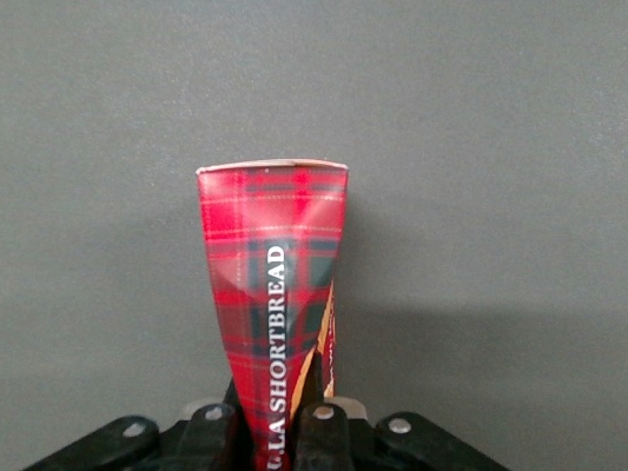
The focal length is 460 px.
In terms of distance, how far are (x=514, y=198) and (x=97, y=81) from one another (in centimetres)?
21.1

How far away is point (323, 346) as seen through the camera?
0.15m

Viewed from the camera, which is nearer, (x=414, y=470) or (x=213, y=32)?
(x=414, y=470)

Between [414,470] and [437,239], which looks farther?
[437,239]

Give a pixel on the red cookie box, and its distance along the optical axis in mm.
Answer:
(272,291), 110 mm

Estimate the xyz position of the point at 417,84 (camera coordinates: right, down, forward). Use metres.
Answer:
(0.050, -0.074, 0.221)

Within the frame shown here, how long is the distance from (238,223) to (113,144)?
0.469 ft

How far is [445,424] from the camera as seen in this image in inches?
8.96

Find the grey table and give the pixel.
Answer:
(517, 114)

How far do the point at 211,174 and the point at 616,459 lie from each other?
0.25 metres

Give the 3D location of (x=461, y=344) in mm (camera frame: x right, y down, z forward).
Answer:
(72, 54, 226)

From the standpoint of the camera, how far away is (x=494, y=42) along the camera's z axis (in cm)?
22.0

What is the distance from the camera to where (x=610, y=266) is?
0.23 meters

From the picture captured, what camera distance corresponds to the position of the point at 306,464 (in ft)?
0.30

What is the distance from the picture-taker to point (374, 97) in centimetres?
22.1

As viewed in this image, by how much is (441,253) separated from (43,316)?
0.650 feet

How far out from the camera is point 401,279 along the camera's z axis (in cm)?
22.4

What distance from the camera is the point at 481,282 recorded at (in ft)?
0.74
